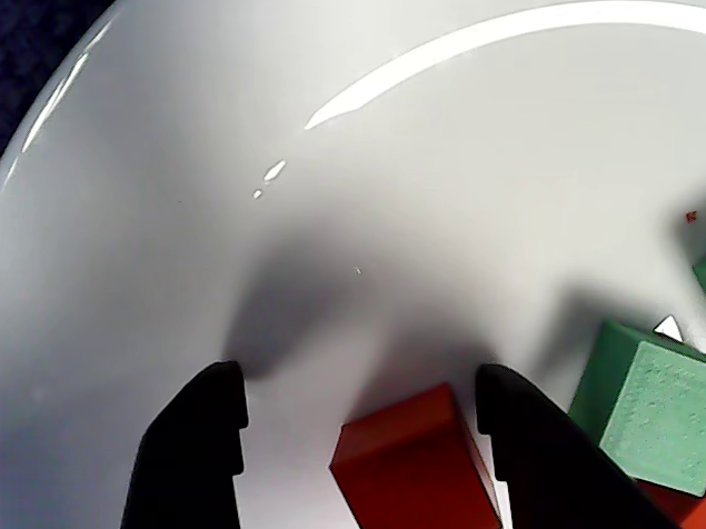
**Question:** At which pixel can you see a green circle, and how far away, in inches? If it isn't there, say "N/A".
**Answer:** N/A

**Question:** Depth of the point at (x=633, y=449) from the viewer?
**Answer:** 3.3 inches.

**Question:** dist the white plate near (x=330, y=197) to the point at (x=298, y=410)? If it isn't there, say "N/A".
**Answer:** 1.5 inches.

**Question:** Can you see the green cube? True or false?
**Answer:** True.

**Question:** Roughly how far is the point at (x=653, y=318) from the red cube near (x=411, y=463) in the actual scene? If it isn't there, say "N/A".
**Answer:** 2.0 inches.

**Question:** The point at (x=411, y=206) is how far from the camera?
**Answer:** 3.9 inches.

